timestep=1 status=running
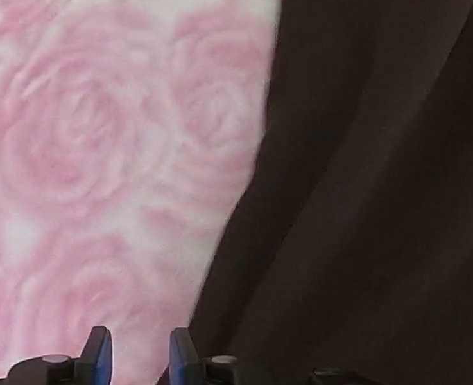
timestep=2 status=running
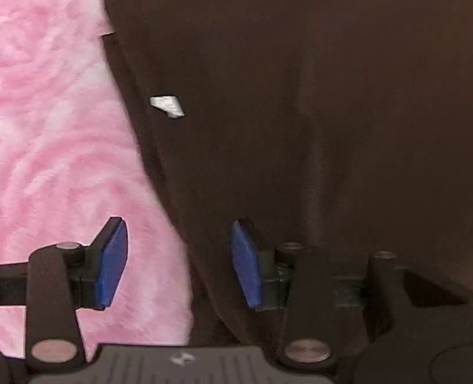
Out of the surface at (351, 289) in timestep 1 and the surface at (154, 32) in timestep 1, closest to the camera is the surface at (351, 289) in timestep 1.
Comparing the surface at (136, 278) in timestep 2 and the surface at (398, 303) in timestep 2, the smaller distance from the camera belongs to the surface at (398, 303) in timestep 2.
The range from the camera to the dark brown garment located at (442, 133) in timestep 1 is 26.2 centimeters.
